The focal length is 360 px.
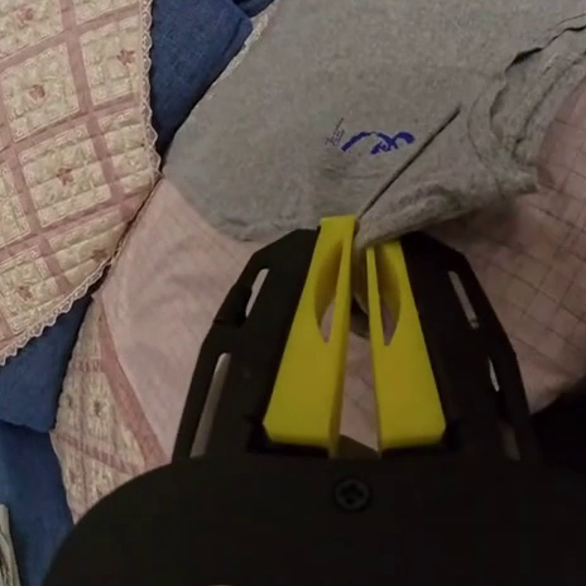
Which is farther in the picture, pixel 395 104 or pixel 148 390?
pixel 148 390

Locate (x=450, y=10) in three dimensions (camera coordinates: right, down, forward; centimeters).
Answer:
(16.8, -31.3, 28.6)

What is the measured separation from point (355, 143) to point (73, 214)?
1.783ft

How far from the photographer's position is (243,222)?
0.420 meters

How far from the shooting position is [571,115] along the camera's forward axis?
0.651 feet

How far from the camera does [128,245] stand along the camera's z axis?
2.157ft

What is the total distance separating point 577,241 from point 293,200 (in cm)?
27.8

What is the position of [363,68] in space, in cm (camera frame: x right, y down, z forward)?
(7.6, -26.1, 35.4)

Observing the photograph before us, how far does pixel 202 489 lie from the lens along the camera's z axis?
57 millimetres

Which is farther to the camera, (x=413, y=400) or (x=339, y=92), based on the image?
(x=339, y=92)

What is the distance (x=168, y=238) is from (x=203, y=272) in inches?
5.18

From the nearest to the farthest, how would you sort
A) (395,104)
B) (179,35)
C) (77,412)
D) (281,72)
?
(395,104)
(281,72)
(179,35)
(77,412)

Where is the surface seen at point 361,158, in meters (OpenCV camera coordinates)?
(0.067, -0.133, 0.328)

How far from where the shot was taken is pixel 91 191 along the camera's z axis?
1.939 feet

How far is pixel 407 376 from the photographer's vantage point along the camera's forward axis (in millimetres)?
74

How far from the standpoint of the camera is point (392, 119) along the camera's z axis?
31.3cm

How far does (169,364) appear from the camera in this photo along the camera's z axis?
0.468 meters

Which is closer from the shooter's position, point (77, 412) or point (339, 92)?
point (339, 92)

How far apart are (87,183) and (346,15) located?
20.77 inches

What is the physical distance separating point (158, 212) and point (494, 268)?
53.9 centimetres

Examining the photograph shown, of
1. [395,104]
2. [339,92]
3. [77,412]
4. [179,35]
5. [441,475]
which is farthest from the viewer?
[77,412]

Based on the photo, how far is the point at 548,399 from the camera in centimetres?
23.1

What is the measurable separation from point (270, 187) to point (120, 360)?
0.383 meters
